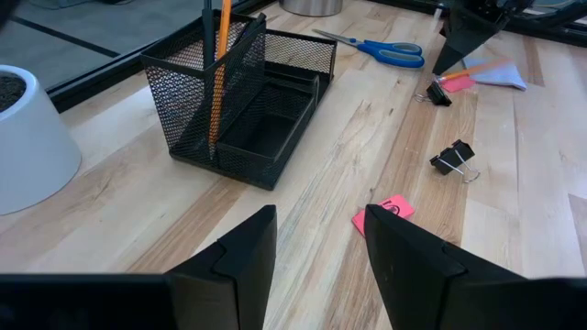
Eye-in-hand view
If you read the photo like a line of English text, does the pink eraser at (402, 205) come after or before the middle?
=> after
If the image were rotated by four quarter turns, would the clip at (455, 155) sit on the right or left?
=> right
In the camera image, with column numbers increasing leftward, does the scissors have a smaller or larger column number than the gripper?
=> smaller
